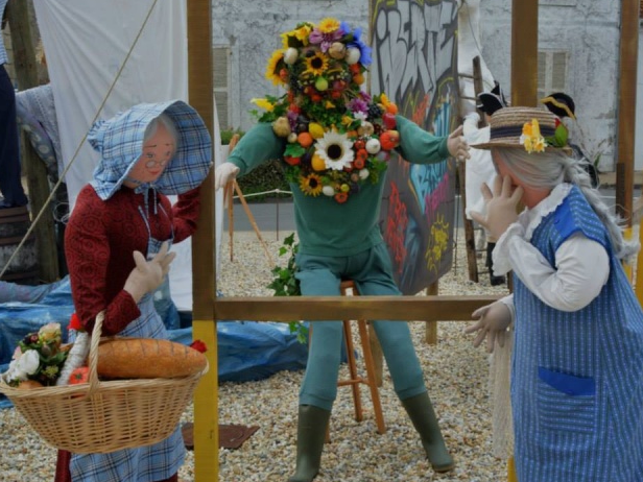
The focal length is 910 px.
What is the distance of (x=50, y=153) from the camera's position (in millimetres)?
6347

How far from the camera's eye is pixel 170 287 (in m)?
6.03

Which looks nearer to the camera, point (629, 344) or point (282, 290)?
point (629, 344)

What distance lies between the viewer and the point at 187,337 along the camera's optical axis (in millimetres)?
5050

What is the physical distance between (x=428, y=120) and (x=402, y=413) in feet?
5.54

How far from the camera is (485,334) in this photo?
259 centimetres

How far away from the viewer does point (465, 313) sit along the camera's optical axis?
9.02ft

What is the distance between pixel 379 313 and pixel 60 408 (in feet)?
3.25

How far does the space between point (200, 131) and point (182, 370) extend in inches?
28.6

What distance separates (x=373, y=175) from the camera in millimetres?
3692

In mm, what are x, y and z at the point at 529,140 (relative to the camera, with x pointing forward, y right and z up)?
(2213, 506, 245)

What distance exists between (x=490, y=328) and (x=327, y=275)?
1210mm

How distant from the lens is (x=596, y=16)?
22300 mm

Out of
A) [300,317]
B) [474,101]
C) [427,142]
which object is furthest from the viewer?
[474,101]

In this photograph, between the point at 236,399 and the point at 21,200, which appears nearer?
the point at 236,399

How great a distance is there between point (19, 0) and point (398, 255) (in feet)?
11.5

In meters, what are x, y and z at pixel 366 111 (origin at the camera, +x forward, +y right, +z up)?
(3.71, 0.18, 0.53)

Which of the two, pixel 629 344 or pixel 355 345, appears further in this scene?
pixel 355 345

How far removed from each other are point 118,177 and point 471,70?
585 cm

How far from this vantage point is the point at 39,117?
6.23 meters

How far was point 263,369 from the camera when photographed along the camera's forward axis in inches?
201

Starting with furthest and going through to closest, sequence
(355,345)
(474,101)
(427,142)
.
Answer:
(474,101), (355,345), (427,142)

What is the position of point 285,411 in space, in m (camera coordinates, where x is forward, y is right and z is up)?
(4.57, -0.18, -0.86)
